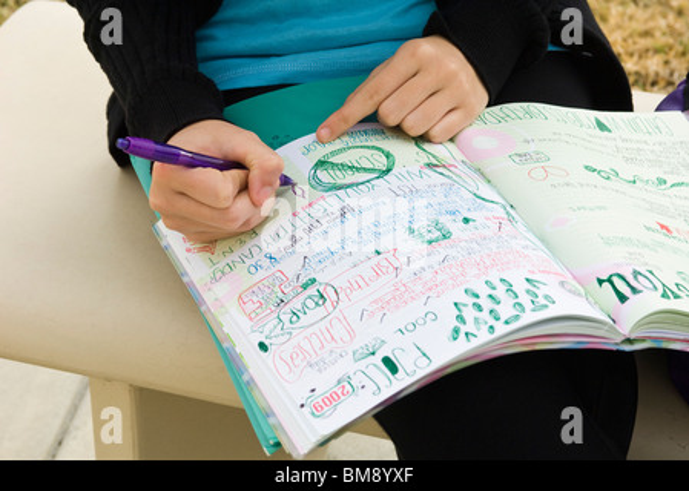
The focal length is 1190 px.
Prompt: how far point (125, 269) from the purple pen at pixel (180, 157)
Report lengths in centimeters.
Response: Around 19.8 cm

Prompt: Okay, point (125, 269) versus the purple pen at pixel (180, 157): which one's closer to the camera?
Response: The purple pen at pixel (180, 157)

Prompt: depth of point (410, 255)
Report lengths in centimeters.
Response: Around 88.4 cm

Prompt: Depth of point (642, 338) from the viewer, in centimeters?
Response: Around 87.2 cm

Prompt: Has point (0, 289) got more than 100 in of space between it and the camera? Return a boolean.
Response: False

